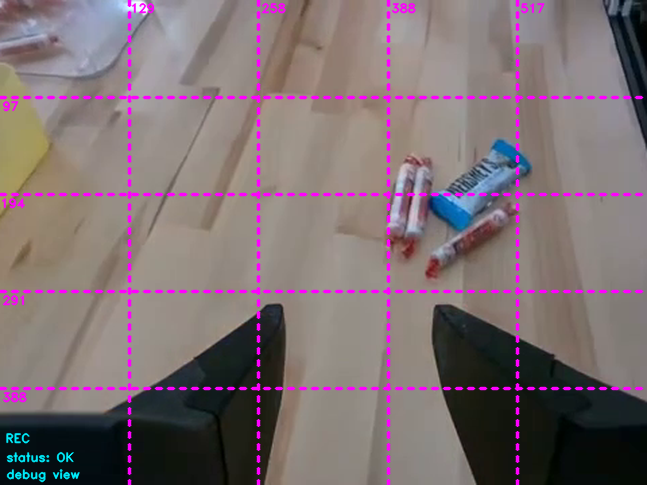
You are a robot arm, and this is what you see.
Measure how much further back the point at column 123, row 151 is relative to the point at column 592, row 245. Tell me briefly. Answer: 6.3 centimeters.
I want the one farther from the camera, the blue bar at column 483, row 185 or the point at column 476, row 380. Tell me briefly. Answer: It would be the blue bar at column 483, row 185.
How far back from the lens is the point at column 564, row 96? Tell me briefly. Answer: Around 38.1 centimeters.
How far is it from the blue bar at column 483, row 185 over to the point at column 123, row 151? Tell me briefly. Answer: Roughly 28.5 centimeters in a straight line.
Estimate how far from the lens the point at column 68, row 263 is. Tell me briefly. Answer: Looks like 30.0 centimeters.
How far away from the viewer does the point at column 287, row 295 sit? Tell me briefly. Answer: It's 28.2 centimeters away.
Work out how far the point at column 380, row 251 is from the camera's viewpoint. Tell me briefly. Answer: 29.9 centimeters.
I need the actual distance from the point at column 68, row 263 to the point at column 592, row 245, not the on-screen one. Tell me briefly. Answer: Estimated: 36.1 centimeters.
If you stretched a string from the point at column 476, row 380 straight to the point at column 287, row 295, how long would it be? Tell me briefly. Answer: Approximately 20.7 centimeters.
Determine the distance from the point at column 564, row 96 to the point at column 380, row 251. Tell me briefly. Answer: That's roughly 23.2 centimeters.
